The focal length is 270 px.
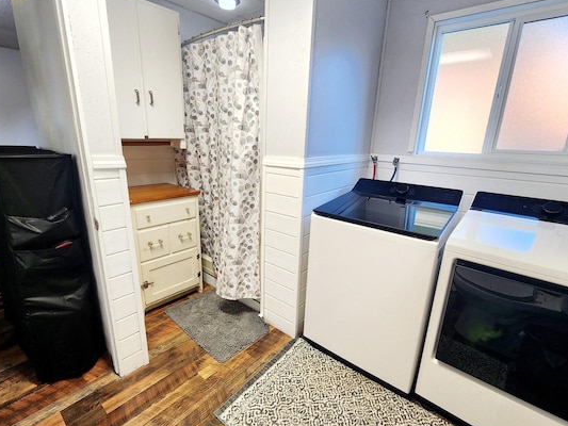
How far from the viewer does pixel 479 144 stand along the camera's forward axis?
6.16 ft

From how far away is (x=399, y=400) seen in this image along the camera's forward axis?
1.41 m

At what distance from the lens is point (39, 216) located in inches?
47.5

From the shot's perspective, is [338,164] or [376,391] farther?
[338,164]

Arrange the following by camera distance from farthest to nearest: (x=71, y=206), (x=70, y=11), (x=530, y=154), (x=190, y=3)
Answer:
(x=190, y=3)
(x=530, y=154)
(x=71, y=206)
(x=70, y=11)

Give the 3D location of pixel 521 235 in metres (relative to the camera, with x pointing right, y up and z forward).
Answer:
(1.08, -0.11, 1.25)

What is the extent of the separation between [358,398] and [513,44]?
2254 millimetres

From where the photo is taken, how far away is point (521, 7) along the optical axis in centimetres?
160

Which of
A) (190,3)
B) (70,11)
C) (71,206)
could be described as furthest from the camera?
(190,3)

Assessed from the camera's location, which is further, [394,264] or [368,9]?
[368,9]

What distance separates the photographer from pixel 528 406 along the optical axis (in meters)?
1.11

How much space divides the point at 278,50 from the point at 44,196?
55.1 inches

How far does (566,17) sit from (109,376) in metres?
3.22

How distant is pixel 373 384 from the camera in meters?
1.49

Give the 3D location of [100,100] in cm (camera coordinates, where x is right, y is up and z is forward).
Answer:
(-82, 50, 118)

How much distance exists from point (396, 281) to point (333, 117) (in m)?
1.04

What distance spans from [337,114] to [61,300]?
6.02 ft

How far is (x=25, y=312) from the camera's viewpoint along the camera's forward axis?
121 centimetres

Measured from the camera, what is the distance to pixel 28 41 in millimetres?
1541

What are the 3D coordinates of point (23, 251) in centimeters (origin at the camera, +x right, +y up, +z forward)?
(-118, -18, 118)

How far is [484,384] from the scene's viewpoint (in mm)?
1185

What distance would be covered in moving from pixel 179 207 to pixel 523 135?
7.68 feet

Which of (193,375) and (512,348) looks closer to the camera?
(512,348)
